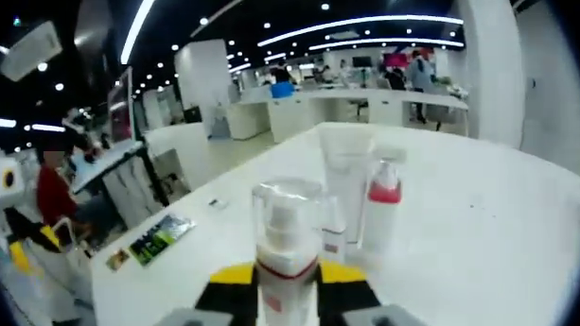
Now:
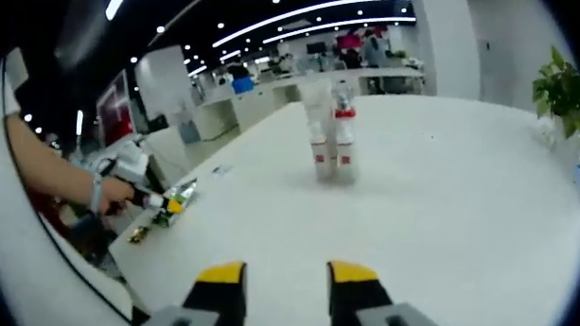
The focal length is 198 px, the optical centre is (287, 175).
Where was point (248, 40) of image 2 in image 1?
[294, 44]
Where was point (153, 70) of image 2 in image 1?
[194, 60]
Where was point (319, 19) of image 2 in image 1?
[367, 32]
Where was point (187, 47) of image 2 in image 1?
[231, 43]
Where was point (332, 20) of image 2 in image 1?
[380, 35]
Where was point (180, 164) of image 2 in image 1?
[201, 164]
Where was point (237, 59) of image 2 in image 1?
[281, 61]
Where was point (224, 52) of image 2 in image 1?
[269, 53]
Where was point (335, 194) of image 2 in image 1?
hidden
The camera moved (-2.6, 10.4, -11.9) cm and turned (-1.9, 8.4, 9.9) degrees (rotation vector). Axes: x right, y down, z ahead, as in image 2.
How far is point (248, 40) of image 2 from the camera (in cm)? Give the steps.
In image 1: (294, 44)
Lens distortion: too large to triangulate
Depth ≈ 507.4 cm
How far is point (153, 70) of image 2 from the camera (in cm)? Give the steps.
In image 1: (194, 60)
Lens distortion: too large to triangulate
Depth ≈ 322.4 cm
